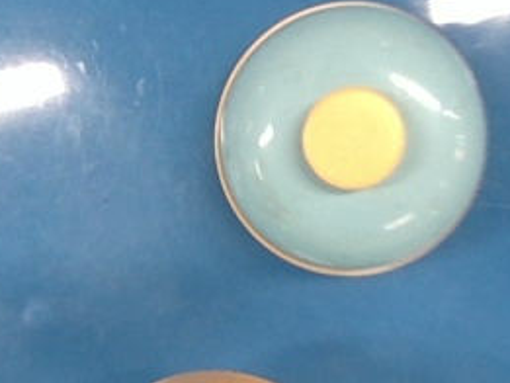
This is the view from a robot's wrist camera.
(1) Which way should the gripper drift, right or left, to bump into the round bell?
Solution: Right.
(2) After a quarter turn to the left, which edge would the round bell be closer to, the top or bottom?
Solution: Top.
